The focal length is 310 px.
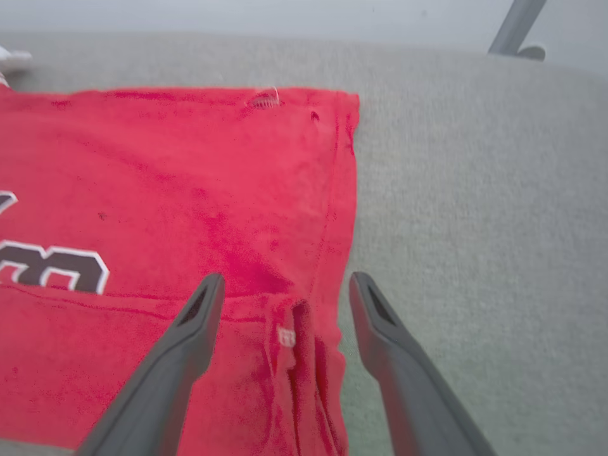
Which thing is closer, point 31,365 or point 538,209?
point 31,365

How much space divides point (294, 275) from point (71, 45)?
338 mm

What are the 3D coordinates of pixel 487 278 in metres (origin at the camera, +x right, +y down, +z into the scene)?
(0.102, 0.028, 0.182)

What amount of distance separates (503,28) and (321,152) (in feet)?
1.304

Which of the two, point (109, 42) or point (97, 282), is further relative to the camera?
point (109, 42)

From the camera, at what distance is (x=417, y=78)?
0.889ft

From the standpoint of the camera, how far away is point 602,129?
0.825 feet

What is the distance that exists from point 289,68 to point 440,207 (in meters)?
0.174

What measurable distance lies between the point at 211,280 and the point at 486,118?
249mm

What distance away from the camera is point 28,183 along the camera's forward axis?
19.4 centimetres

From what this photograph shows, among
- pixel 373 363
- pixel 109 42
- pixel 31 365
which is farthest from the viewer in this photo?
pixel 109 42

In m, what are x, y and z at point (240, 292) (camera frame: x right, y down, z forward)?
(-0.034, 0.035, 0.168)

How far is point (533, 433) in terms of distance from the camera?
149 mm

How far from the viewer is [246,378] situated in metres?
0.145

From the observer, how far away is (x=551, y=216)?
0.673ft

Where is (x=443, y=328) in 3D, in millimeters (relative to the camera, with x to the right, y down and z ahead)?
(72, 53, 169)

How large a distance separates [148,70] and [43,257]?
185 millimetres

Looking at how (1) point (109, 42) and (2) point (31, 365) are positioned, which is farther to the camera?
(1) point (109, 42)

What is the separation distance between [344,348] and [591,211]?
185 millimetres

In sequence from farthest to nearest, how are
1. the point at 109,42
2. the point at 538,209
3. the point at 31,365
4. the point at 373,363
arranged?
the point at 109,42
the point at 538,209
the point at 31,365
the point at 373,363

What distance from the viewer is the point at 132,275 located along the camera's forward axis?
17.2 cm

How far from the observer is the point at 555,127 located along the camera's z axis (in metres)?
0.249

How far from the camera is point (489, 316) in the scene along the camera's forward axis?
173 millimetres
